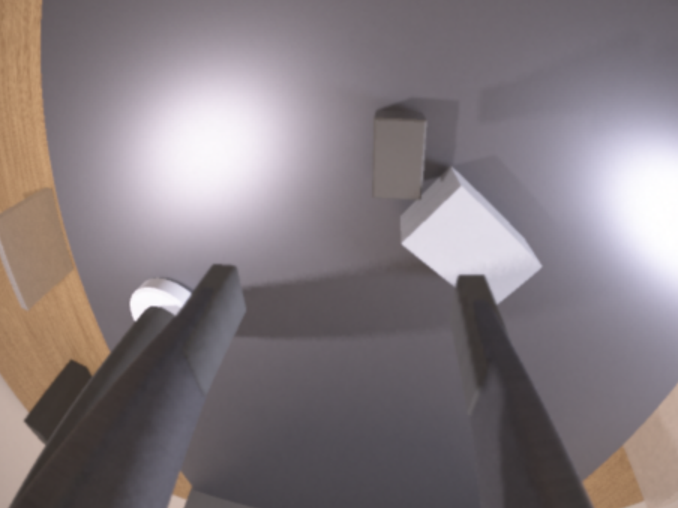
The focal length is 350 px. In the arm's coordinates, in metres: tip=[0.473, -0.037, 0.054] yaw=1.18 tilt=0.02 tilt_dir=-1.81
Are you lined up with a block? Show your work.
Block: pixel (398, 155)
Spot straight below the gripper: (371, 160)
Error right in the image ~ 0.018 m
Error up in the image ~ 0.014 m
Image right, in the arm's axes = (cos(yaw), sin(yaw)) = (cos(1.18), sin(1.18)) = (0.381, 0.925)
Image up, in the arm's axes = (-sin(yaw), cos(yaw)) = (-0.925, 0.381)
Move = error right * image right + error up * image up = 0.018 * (0.381, 0.925) + 0.014 * (-0.925, 0.381) = (-0.006, 0.022) m
Target = tip + move = (0.473, -0.037) + (-0.006, 0.022) = (0.467, -0.015) m
Length of the move = sqrt((-0.006)**2 + 0.022**2) = 0.023 m
Lined up (within 0.02 m)? 0.023 >= 0.02, so no
